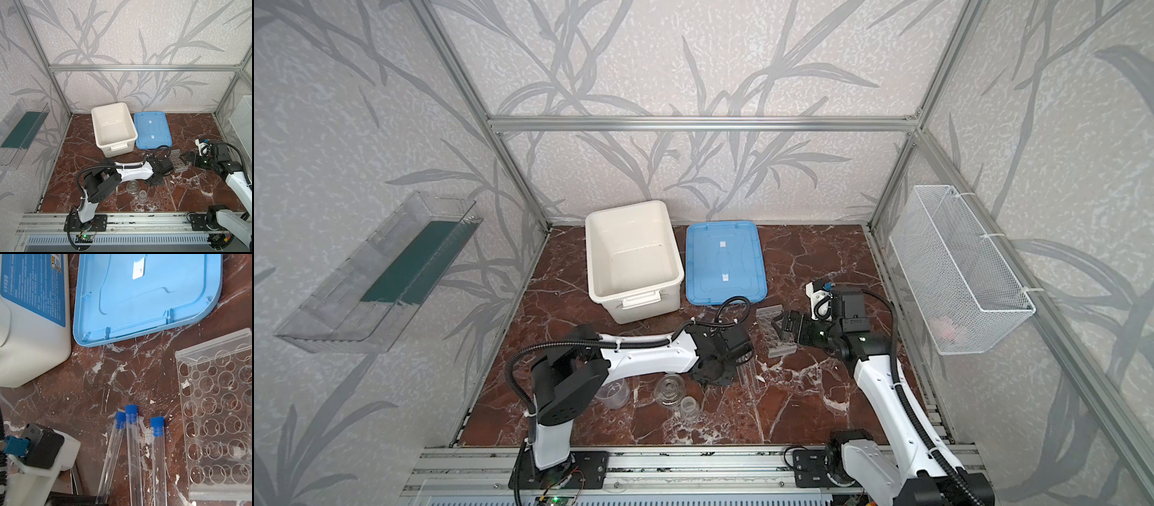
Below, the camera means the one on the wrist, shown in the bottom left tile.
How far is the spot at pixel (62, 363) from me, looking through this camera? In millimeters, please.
422
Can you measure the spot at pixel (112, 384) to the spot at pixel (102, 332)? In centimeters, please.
7.9
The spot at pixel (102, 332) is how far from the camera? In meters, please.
0.357
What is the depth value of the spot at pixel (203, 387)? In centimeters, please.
23.4
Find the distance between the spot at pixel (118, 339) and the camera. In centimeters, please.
31.9
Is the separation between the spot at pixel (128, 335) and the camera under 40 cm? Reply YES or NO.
YES
